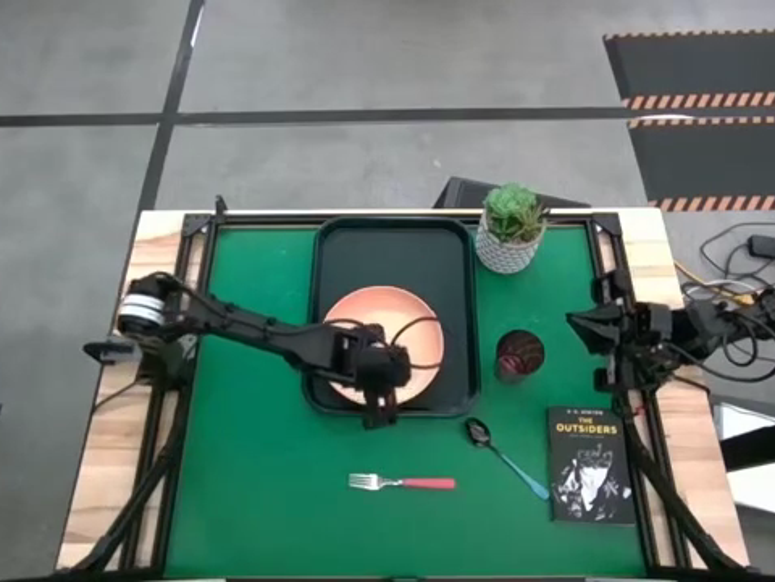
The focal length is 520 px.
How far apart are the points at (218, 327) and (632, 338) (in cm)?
59.3
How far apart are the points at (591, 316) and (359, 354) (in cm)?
35.5
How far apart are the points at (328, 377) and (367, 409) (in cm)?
15.6
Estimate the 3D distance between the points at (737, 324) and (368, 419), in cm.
63.4
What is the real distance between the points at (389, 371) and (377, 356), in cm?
2.9
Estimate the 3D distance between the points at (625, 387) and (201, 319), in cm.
59.4
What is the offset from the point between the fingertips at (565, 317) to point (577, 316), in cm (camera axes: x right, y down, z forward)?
1.7, -0.2, -0.1
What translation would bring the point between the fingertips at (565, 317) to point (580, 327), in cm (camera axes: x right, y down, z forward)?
2.1, 1.4, -0.3
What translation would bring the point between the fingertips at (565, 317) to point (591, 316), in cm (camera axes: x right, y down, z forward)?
4.0, -0.2, 0.5
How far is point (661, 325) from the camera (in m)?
0.719
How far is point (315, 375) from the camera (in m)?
0.764
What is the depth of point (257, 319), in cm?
72.2
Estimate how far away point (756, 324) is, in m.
0.849
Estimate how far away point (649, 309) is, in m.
0.729
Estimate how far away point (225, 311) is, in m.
0.698
